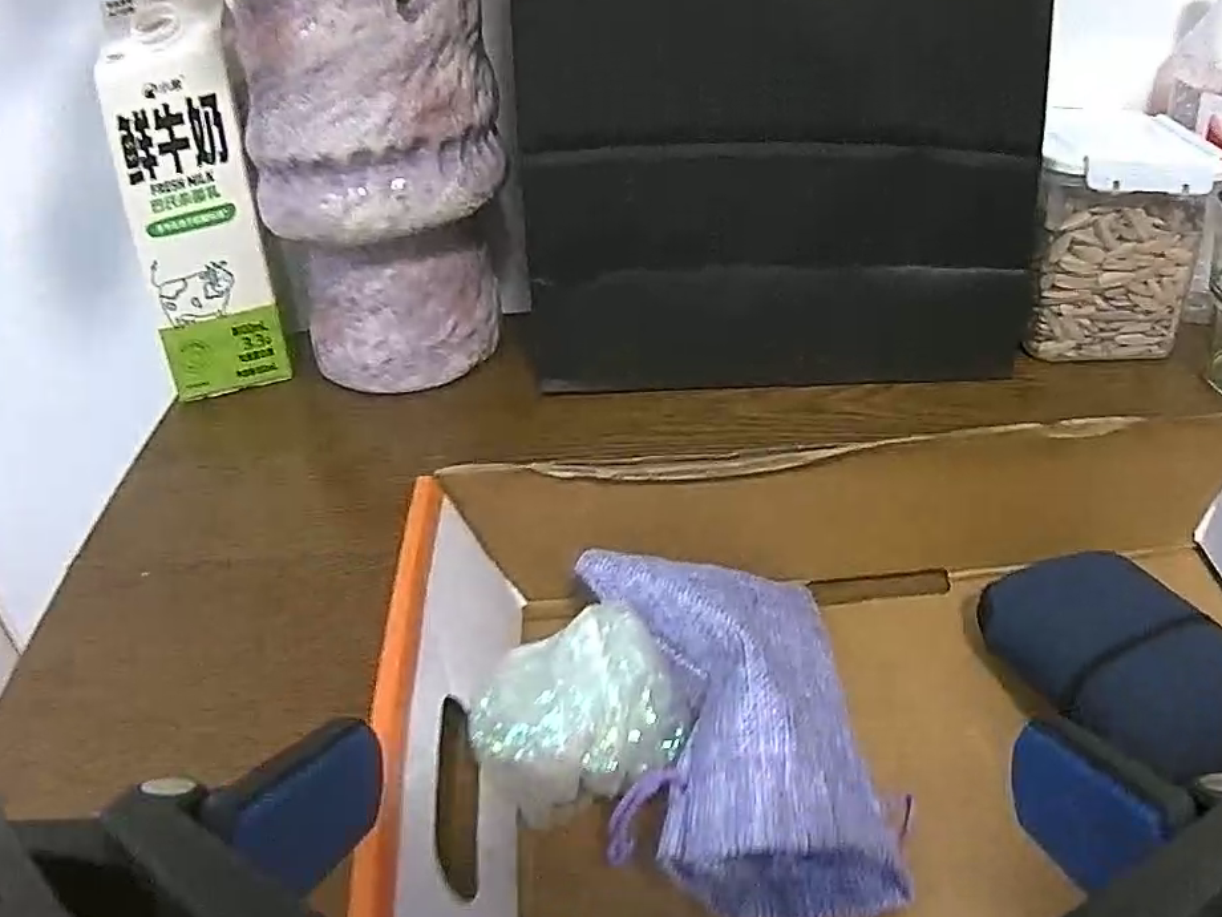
If the iridescent plastic wad and the purple knitted pouch swapped places, which one would move rightward in the picture, the purple knitted pouch or the iridescent plastic wad? Return JSON.
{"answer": "the iridescent plastic wad"}

From the camera's perspective, is 'to the right of the iridescent plastic wad' a wrong description of where the purple knitted pouch is? Return JSON.
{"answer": "no"}

Which image direction, left or right, takes a centred tool away from the seed jar? Return JSON.
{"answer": "left"}

If this photo were turned upside down, which would then appear lower in it: the seed jar or the purple knitted pouch? Return JSON.
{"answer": "the seed jar"}

Suppose you tipped the photo onto its side so its top edge faced right. Which of the seed jar or the iridescent plastic wad would sit nearer the right edge? Return JSON.
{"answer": "the seed jar"}

If you could just squeeze the black paper bag at pixel (781, 59) through an opening, would the iridescent plastic wad make it through that same opening? Return JSON.
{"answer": "yes"}

